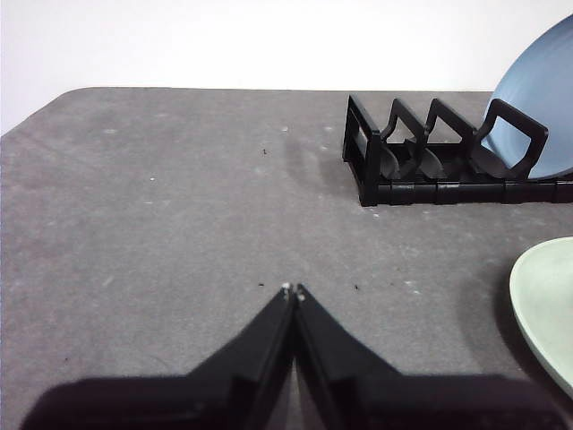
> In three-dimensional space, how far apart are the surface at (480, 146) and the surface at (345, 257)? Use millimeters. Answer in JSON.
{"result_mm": 256}
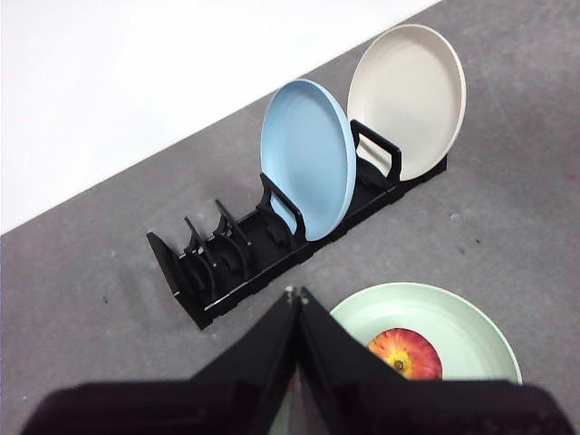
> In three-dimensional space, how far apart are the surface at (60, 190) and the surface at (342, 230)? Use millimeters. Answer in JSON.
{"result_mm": 529}
